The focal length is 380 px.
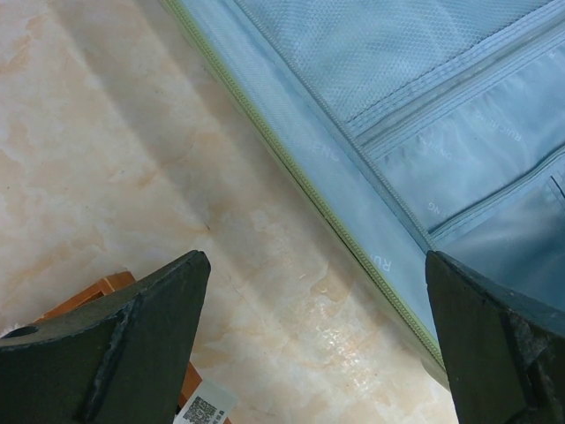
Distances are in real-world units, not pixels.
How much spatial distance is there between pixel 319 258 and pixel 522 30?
0.270 meters

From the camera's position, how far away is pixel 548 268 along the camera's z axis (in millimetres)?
310

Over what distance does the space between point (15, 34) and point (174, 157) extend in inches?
5.83

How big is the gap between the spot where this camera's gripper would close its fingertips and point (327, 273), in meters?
0.164

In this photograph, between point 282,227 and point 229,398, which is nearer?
point 229,398

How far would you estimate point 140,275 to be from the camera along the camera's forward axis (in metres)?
0.298

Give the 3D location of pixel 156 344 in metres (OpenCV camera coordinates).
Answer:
(-0.033, 0.036, 0.105)

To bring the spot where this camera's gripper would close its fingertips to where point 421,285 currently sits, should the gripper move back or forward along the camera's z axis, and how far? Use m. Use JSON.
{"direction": "forward", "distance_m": 0.055}

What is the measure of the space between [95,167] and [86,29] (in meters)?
0.108

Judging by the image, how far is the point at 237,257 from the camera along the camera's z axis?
304mm

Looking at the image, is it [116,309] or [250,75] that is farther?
[250,75]

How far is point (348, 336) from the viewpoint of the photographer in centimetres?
30.6

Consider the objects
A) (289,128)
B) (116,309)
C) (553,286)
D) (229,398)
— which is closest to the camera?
(116,309)

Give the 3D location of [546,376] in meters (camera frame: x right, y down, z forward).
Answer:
(0.050, 0.031, 0.068)

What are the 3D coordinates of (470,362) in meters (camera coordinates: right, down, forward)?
(0.053, 0.042, 0.102)

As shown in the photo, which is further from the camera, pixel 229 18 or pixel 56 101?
pixel 56 101

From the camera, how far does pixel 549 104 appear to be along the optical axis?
0.320 m

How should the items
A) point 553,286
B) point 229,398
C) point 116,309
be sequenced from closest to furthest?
point 116,309
point 229,398
point 553,286

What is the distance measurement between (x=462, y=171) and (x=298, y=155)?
181 millimetres

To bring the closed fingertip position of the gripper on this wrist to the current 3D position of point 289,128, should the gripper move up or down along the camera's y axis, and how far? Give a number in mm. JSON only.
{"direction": "up", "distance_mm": 64}

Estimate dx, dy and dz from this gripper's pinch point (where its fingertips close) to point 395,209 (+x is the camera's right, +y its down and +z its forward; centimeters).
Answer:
(5.1, -2.1, 6.1)

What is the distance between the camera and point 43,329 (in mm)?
80

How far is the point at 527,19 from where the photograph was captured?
12.58 inches

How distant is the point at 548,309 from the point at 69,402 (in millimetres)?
102

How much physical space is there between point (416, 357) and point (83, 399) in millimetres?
290

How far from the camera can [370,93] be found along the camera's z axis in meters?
0.313

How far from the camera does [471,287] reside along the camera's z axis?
0.101 m
